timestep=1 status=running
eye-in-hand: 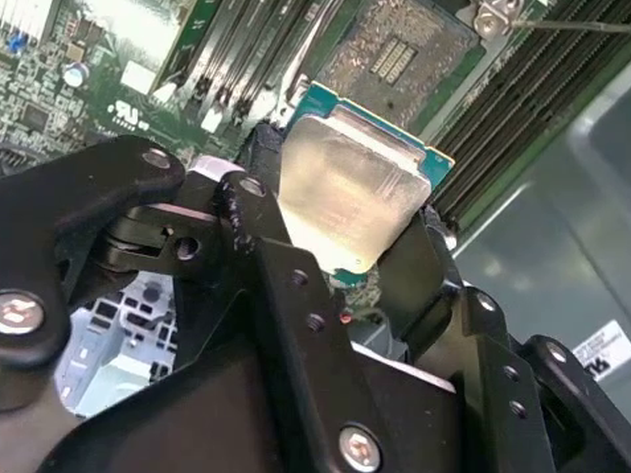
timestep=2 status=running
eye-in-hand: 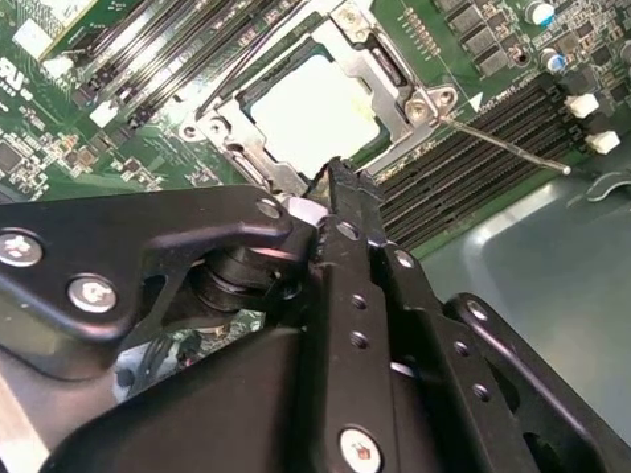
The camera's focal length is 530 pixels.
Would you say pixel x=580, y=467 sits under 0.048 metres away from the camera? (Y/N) N
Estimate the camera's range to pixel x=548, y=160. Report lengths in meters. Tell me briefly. The depth is 0.23 metres.
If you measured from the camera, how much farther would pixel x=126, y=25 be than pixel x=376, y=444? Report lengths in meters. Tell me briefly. 0.13 metres more distance.
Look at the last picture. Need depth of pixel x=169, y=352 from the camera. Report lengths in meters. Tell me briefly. It's roughly 0.31 metres from the lens.
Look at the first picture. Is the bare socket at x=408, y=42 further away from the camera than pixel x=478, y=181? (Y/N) N
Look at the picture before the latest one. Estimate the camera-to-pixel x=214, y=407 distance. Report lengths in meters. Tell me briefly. The depth is 0.07 metres.
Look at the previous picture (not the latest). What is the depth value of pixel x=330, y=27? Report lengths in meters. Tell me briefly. Estimated at 0.22 metres.
